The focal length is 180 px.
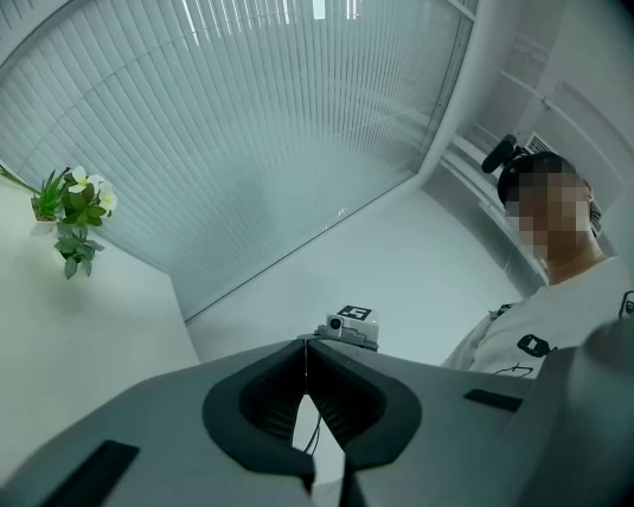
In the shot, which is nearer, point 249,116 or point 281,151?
point 249,116

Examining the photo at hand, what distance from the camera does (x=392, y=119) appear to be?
2.290ft

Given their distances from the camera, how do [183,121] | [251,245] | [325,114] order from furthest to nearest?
[251,245], [325,114], [183,121]

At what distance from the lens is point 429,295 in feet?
3.754

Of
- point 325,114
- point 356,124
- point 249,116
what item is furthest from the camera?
point 356,124

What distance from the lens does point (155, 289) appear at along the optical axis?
0.410 meters

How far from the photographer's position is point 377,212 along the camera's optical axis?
1.337 m

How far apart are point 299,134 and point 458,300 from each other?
1469 mm

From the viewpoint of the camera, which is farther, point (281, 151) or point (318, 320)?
point (318, 320)

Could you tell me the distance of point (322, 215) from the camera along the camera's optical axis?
0.964 m

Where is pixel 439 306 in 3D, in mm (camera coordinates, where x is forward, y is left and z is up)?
(1121, -867, -367)

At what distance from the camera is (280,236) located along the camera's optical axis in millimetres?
859

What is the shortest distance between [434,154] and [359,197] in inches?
34.21

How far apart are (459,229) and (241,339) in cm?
188.5

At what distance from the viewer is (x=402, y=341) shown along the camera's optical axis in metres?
1.025

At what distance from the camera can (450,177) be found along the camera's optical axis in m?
1.605

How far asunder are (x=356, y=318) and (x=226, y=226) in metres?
0.530

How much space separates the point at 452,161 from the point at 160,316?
2292mm

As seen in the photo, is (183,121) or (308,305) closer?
(183,121)

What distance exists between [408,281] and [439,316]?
343mm

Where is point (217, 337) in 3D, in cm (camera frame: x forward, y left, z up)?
(87.3, 56.1, -47.9)

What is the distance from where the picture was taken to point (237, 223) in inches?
24.20

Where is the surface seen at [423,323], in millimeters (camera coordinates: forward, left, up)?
(1072, -721, -468)
